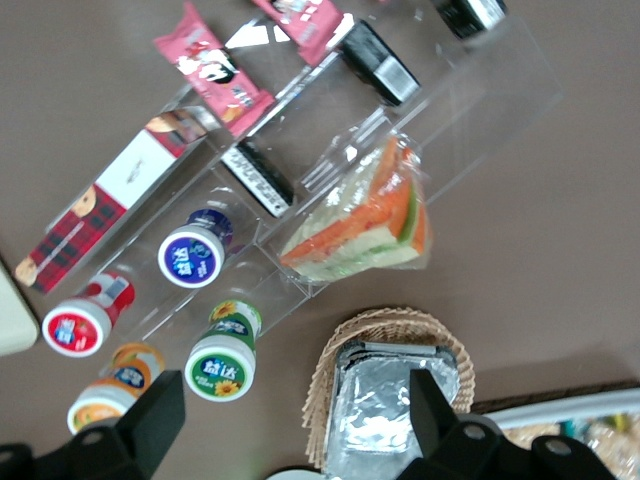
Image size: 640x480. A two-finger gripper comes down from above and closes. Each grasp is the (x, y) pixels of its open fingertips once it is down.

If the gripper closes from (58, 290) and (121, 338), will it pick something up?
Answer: Yes

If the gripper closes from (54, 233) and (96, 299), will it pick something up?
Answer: No

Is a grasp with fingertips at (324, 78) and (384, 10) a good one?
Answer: Yes

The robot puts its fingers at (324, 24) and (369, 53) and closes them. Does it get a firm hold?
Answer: No

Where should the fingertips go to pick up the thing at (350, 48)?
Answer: [[353, 90], [395, 44]]

